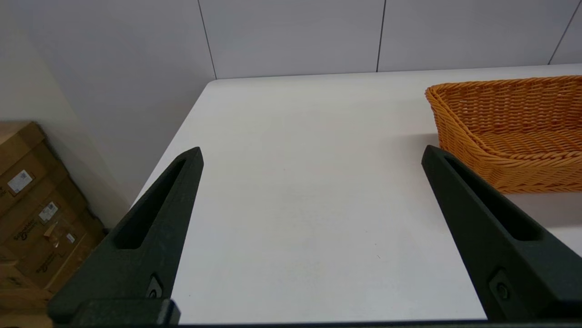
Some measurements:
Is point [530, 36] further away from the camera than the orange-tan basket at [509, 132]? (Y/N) Y.
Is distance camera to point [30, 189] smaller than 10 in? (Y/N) N.
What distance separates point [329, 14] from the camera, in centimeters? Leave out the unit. 61.6
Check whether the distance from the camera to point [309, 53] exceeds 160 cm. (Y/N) N.
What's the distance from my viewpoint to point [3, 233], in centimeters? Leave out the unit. 74.1
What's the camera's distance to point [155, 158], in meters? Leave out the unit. 0.864
